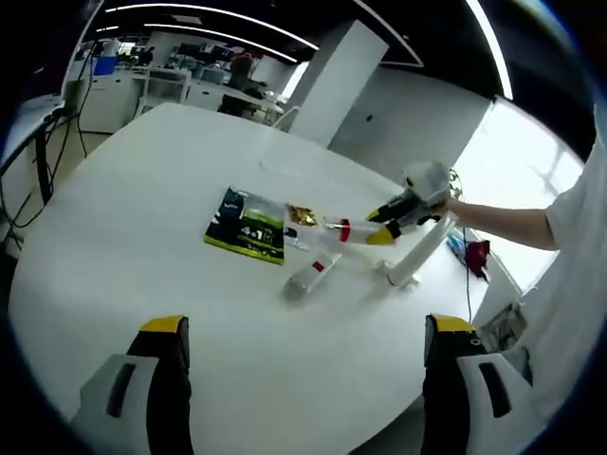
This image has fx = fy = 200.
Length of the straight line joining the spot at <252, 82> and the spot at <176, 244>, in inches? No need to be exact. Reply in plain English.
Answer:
The distance from the spot at <252, 82> to the spot at <176, 244> is 147 inches.
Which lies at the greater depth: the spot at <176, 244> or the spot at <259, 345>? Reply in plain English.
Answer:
Of the two, the spot at <176, 244> and the spot at <259, 345>, the farther is the spot at <176, 244>.
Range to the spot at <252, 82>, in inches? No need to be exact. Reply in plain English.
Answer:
The range from the camera to the spot at <252, 82> is 110 inches.
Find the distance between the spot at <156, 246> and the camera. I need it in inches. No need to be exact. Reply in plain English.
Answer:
The scene depth at the spot at <156, 246> is 8 inches.
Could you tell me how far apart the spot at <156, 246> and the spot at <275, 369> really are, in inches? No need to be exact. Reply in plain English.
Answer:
The distance from the spot at <156, 246> to the spot at <275, 369> is 8 inches.
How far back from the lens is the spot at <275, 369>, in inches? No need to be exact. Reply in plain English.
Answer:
Looking through the camera, the spot at <275, 369> is about 6 inches away.
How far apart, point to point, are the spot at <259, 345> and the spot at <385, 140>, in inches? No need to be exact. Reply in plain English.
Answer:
The estimated distance from the spot at <385, 140> to the spot at <259, 345> is 129 inches.
